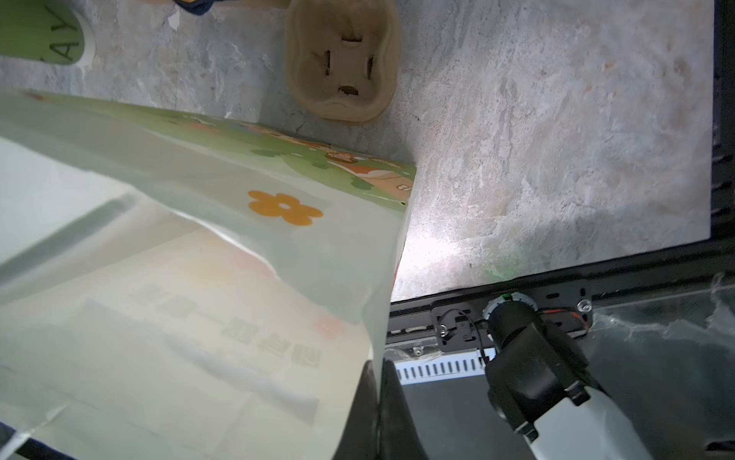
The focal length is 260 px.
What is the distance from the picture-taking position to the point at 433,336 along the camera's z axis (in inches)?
14.17

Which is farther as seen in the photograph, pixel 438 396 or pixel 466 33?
pixel 438 396

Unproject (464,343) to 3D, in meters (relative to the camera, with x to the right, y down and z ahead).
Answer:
(0.123, 0.147, 0.353)

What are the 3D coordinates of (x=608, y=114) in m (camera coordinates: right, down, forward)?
(0.264, -0.119, 0.291)

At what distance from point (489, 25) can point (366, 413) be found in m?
0.356

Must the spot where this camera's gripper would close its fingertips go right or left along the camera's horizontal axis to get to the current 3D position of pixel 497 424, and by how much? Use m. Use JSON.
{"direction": "right", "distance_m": 0.103}

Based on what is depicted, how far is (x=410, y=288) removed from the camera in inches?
14.32

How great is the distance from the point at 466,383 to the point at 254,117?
1.493ft

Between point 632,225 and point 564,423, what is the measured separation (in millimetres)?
254

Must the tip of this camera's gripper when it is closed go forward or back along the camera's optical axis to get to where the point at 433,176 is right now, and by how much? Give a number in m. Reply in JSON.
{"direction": "forward", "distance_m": 0.231}

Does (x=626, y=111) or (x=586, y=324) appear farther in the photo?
(x=586, y=324)

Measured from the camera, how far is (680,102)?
0.924 ft

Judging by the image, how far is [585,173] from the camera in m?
0.307

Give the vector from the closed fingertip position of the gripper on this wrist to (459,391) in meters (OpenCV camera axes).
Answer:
(0.127, 0.179, 0.293)

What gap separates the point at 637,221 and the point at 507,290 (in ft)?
0.554

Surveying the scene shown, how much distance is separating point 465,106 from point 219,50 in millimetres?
307

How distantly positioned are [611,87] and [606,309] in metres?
0.255

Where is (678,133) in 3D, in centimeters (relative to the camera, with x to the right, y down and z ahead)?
(34.1, -9.8, 28.8)

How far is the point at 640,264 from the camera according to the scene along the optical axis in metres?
0.324

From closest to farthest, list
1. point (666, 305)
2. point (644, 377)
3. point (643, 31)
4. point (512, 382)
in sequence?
point (512, 382)
point (643, 31)
point (666, 305)
point (644, 377)

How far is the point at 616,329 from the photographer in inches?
13.51

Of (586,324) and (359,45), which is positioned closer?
(359,45)

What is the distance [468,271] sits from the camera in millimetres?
349

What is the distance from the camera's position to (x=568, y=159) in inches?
12.04

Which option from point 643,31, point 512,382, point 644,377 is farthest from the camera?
point 644,377

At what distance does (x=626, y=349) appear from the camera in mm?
348

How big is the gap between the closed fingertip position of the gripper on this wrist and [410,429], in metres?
0.029
